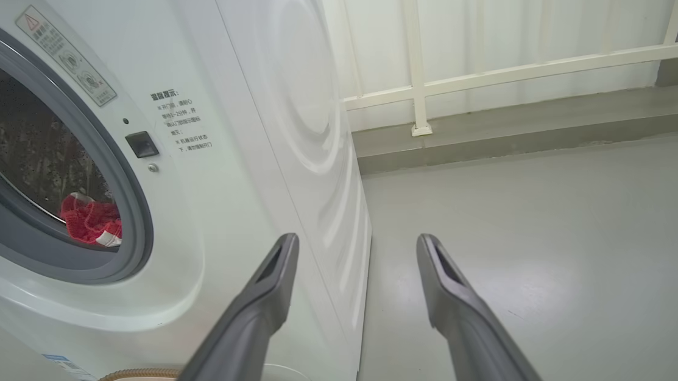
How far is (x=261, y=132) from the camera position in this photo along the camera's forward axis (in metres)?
0.269

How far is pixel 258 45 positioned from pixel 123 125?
0.449 feet

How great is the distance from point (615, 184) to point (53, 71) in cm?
106.3

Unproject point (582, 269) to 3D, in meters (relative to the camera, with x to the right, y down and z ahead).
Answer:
(0.478, 0.157, 0.558)

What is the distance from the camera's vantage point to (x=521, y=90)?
1045 millimetres

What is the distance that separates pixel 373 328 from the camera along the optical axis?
57.1cm

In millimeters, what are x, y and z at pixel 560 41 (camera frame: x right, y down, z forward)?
(704, -475, 906)

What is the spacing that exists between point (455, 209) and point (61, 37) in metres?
0.803

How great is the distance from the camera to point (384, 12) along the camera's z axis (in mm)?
921

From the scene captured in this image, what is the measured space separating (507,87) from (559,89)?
0.181 metres

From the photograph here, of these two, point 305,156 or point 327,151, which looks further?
point 327,151

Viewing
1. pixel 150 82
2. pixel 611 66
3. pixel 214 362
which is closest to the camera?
pixel 214 362

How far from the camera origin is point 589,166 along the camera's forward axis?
0.805m

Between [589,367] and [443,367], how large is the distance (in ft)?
0.705

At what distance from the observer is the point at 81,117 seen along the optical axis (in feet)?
0.838

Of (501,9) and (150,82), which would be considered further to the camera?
(501,9)

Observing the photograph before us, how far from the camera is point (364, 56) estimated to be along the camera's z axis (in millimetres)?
999

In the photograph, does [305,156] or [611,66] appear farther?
[611,66]

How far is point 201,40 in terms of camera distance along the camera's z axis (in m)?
0.204

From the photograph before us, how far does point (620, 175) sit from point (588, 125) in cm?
19.7

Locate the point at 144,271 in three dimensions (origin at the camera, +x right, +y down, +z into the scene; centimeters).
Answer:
(-24.0, 10.0, 36.9)

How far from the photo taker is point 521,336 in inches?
19.09

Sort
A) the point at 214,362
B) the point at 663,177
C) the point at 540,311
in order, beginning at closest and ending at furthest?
the point at 214,362
the point at 540,311
the point at 663,177
